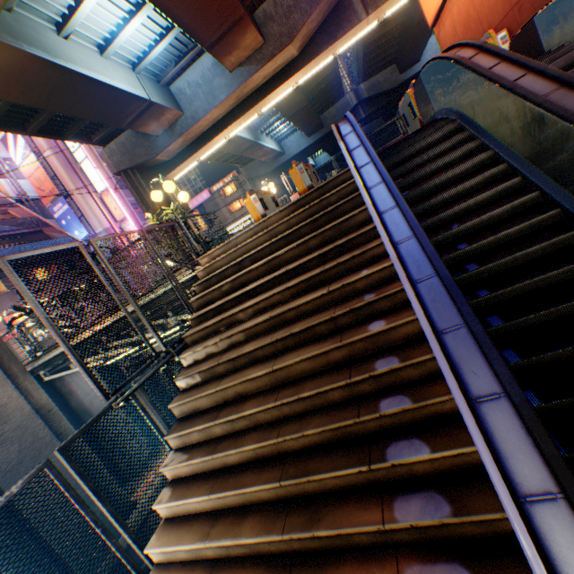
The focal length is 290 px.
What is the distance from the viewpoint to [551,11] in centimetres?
484

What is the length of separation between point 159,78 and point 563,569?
19368 mm

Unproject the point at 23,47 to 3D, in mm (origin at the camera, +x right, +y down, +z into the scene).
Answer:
(-7603, -6903, 8289)

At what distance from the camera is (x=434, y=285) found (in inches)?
103

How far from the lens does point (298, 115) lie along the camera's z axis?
25406 mm

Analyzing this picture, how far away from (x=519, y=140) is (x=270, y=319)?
4.06 metres

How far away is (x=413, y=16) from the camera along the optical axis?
806 inches

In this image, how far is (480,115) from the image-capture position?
4277mm

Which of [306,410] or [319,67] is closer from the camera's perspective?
[306,410]

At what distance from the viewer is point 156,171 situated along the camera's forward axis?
18.6 meters

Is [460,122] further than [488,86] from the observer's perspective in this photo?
Yes

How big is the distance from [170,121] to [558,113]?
17.3 meters

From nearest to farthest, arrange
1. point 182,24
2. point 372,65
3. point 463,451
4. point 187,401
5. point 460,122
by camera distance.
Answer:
point 463,451, point 187,401, point 460,122, point 182,24, point 372,65

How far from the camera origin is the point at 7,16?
27.1ft

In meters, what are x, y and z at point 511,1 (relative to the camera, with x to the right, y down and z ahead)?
(4.91, -6.25, 6.28)

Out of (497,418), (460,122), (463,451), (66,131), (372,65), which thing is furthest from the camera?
(372,65)

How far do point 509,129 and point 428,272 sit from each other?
8.66ft

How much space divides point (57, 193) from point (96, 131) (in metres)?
17.9

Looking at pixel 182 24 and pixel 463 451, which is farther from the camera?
pixel 182 24

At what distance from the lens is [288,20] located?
42.9 ft

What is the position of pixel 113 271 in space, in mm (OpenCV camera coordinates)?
(-3052, -276, 5047)

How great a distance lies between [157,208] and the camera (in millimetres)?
18406

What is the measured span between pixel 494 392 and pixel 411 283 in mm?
1113
